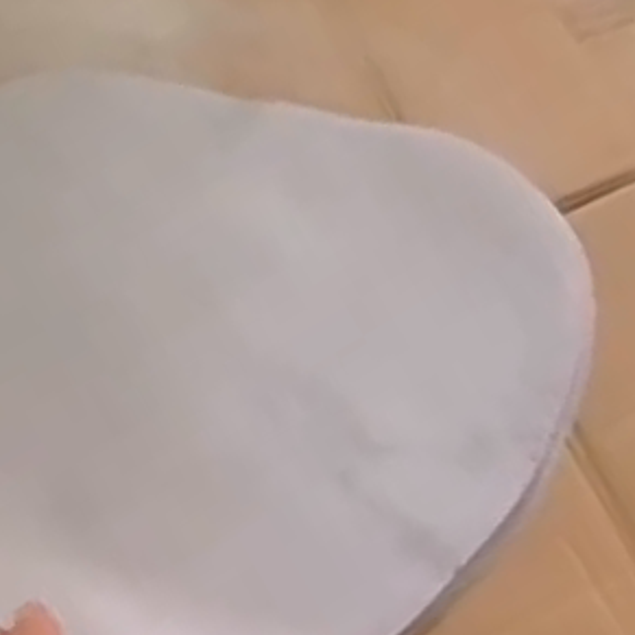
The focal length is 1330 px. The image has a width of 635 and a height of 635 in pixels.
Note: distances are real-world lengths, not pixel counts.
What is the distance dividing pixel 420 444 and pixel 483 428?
0.106 ft

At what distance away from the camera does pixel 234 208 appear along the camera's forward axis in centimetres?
64.5

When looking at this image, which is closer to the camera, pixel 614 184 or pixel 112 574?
pixel 112 574

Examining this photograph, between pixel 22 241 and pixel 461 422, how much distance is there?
0.227m

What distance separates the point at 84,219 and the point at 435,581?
0.236 meters

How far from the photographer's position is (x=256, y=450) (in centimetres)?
62.1

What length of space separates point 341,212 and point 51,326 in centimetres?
15.1

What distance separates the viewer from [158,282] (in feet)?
2.078

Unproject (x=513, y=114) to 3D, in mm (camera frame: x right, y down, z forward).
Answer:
(107, -111, 724)

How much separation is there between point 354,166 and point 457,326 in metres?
0.093

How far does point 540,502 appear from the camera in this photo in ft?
2.075

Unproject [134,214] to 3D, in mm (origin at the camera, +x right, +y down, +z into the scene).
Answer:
(-89, -50, 639)

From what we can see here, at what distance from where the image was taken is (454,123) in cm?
72.7

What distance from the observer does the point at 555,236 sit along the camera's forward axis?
26.60 inches

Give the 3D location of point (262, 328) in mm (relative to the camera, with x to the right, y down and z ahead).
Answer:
(-26, 5, 636)

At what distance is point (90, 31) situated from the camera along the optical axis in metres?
0.748

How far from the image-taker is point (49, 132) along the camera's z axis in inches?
25.25

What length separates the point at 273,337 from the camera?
2.088ft

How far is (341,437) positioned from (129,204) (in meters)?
0.151

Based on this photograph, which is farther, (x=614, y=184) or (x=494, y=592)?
(x=614, y=184)
